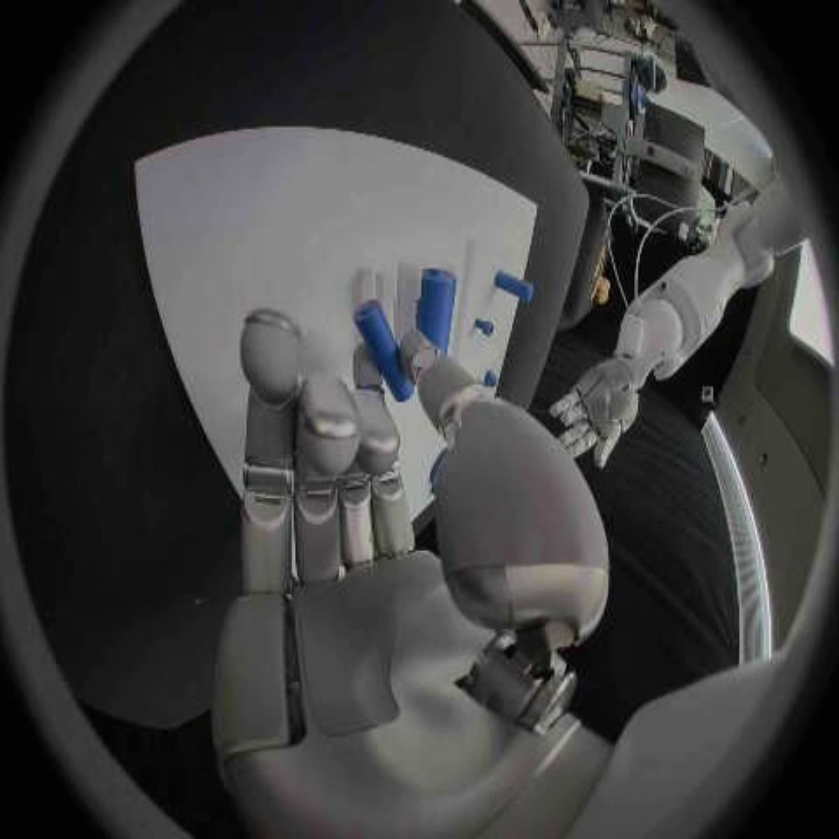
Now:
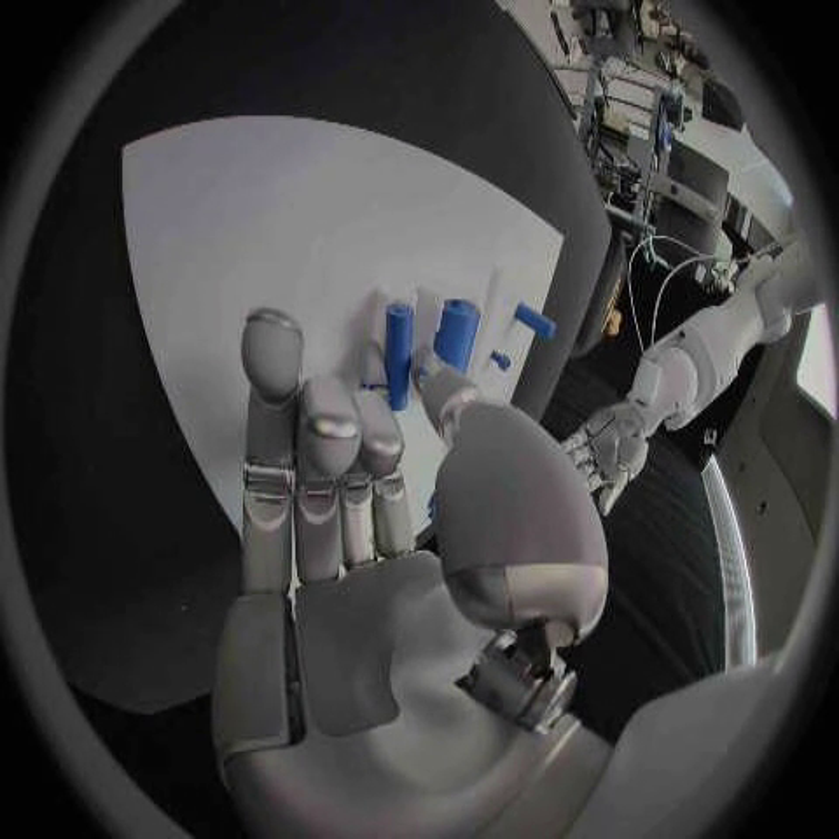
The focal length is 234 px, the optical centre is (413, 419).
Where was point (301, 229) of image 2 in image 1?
[295, 222]
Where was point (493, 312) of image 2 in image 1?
[473, 279]
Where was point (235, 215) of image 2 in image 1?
[237, 215]
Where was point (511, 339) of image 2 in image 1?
[493, 306]
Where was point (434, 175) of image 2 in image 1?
[407, 163]
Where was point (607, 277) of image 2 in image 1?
[590, 243]
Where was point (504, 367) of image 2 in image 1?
[488, 332]
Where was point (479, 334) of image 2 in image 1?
[459, 300]
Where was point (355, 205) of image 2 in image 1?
[340, 197]
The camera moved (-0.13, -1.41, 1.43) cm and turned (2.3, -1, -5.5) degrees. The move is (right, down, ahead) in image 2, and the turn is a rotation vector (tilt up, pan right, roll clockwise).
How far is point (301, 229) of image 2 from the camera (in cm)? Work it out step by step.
Match in image 1: (295, 222)
Lens distortion: too large to triangulate
Estimated depth ≈ 8.1 cm
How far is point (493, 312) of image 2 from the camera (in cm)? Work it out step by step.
Match in image 1: (473, 279)
Lens distortion: too large to triangulate
Estimated depth ≈ 20.5 cm
